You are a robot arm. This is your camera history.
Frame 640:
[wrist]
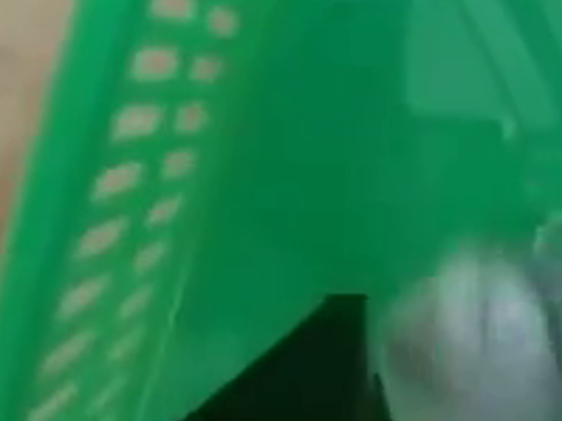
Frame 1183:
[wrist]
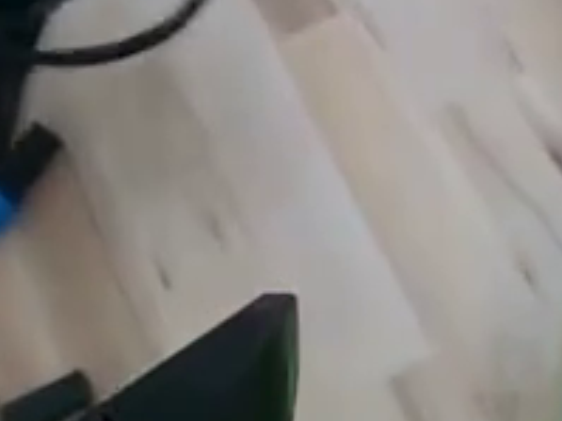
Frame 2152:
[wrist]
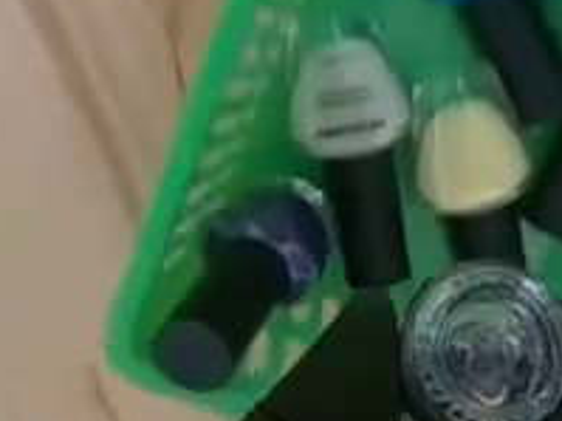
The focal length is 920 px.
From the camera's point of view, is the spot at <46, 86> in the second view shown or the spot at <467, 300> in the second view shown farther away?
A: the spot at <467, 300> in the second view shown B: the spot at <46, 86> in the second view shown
B
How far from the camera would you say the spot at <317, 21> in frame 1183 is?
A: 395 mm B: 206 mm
A
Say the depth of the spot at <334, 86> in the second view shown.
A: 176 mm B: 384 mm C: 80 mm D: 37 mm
B
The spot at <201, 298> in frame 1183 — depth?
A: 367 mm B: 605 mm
A
